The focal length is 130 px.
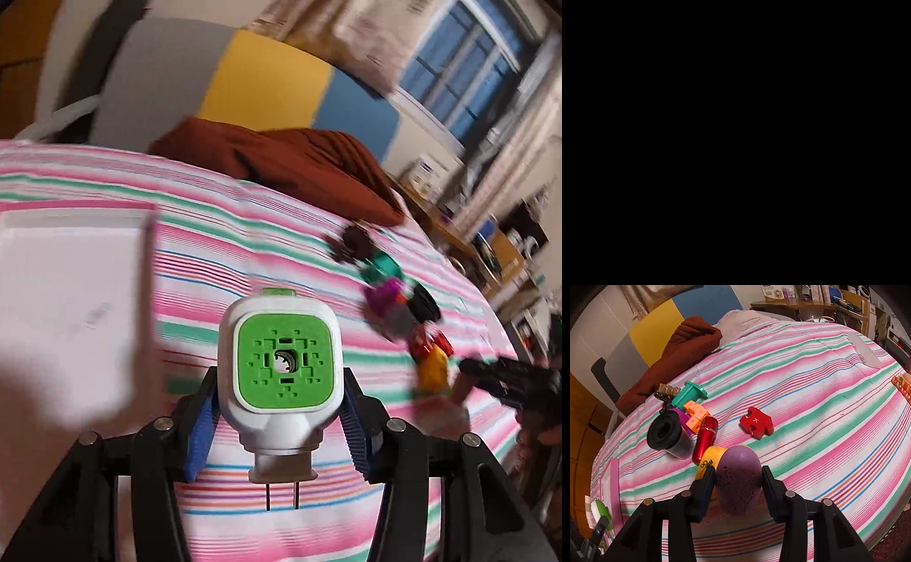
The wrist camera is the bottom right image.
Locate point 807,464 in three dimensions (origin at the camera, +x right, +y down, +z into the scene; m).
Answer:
(0.082, 0.036, 0.133)

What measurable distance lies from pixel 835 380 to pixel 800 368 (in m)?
0.071

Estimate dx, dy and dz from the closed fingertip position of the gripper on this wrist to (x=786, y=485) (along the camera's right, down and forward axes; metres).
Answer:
(0.053, 0.021, 0.002)

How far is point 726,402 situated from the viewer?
22.4 cm

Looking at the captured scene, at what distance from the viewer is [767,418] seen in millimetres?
169

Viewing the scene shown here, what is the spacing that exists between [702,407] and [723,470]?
0.455 feet

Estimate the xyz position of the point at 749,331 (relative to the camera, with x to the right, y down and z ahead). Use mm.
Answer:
(42, -350, 347)

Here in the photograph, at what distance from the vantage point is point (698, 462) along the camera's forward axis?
0.543ft

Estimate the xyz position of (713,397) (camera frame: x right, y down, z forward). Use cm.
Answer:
(-4.8, -7.0, 24.3)

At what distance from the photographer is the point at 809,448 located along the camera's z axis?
141 mm

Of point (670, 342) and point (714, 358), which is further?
point (670, 342)

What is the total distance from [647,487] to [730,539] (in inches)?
7.13

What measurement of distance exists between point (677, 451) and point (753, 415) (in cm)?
11.8

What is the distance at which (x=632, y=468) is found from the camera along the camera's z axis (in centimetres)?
23.7

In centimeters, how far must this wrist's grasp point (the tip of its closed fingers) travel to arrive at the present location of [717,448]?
4.3

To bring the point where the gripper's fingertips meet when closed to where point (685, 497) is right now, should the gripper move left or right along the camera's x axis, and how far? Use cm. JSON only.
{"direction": "left", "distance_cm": 3.4}

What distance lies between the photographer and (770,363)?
0.236m

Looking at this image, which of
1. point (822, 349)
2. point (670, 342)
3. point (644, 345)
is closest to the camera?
point (822, 349)

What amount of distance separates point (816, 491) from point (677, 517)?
0.136 meters

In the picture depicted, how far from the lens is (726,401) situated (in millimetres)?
225

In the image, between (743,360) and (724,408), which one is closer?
(724,408)

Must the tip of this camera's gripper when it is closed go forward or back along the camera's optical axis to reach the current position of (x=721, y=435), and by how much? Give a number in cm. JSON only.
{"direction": "forward", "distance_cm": 6.4}

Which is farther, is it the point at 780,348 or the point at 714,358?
the point at 714,358

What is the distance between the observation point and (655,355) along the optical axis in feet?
2.102

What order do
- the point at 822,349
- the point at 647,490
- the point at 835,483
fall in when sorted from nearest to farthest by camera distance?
the point at 835,483, the point at 647,490, the point at 822,349

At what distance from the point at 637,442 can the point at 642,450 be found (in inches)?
2.13

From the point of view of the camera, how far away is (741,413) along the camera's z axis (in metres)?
0.200
